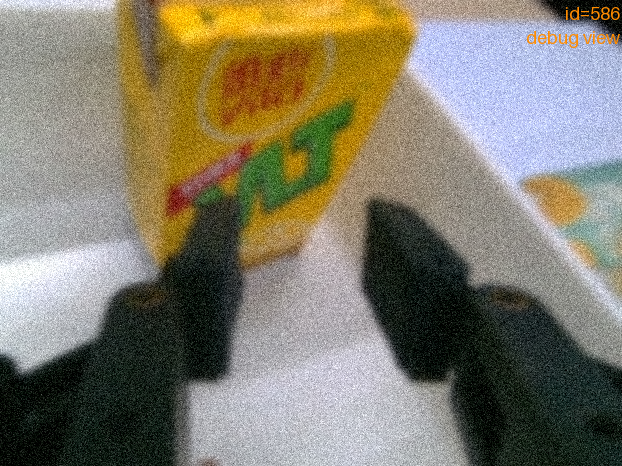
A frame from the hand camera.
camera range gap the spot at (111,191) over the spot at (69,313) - 0.028 meters
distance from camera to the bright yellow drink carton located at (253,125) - 0.104 meters
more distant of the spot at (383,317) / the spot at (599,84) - The spot at (599,84)
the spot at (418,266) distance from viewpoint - 0.081 meters
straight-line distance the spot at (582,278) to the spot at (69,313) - 0.159 meters
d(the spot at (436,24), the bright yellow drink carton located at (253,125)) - 0.323 meters
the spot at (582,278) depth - 0.113 meters
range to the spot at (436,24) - 0.364 meters
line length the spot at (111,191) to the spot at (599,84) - 0.419 meters
